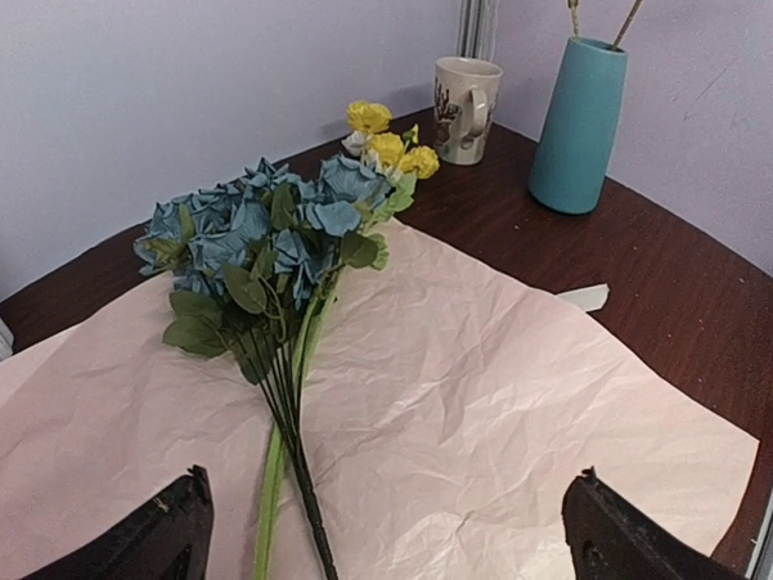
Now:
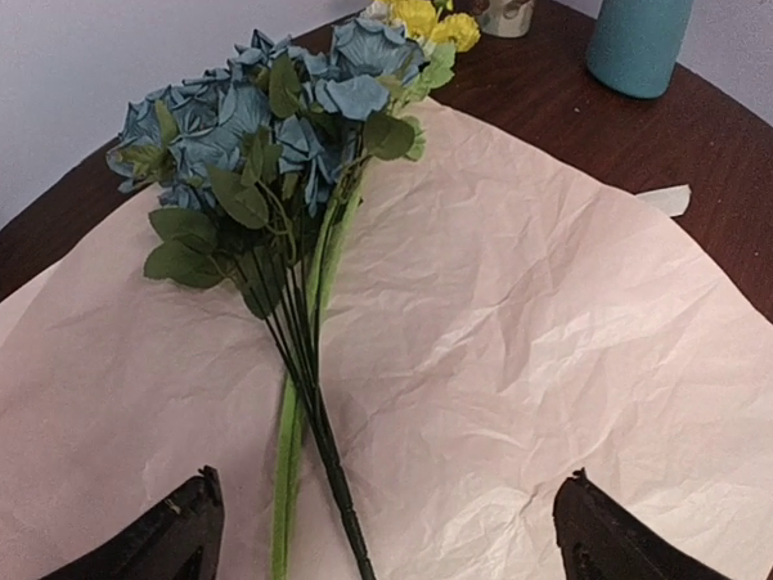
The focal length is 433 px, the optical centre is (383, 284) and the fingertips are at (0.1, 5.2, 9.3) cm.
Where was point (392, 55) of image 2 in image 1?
[365, 186]
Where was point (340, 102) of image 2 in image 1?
[324, 221]
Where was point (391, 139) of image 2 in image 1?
[360, 252]
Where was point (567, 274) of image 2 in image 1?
[496, 356]
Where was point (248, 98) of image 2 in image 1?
[254, 212]
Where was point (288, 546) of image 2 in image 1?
[269, 554]
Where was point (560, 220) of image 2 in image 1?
[492, 316]
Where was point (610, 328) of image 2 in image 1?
[530, 396]
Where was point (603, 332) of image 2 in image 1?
[524, 399]
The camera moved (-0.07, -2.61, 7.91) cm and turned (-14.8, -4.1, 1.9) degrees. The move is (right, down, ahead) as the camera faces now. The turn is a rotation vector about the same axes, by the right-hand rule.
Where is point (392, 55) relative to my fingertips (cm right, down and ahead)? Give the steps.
In image 1: (365, 186)
Lens distortion: too large to triangulate
Depth ≈ 25.7 cm
Right of the camera ≈ 0.6 cm
Down from the camera ≈ -15.0 cm
From the fingertips = (right, down, depth) − fingertips = (0.6, -15.0, 25.7) − (0.1, 5.2, 9.3) = (0.5, -20.2, 16.4) cm
Between the fingers? no
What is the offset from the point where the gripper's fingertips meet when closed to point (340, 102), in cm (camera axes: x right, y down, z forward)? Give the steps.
In image 1: (324, 221)
Lens distortion: small
Corrected for the turn = (324, 221) rotated by (14.8, 4.1, -1.9) degrees = (348, 102)
Disparity in x = 348 − 340 = 8 px, too small to triangulate
Depth ≈ 24.7 cm
Right of the camera ≈ -2.7 cm
Down from the camera ≈ -11.1 cm
From the fingertips = (right, down, depth) − fingertips = (-2.7, -11.1, 24.7) − (0.1, 5.2, 9.3) = (-2.8, -16.3, 15.4) cm
Between the fingers? no
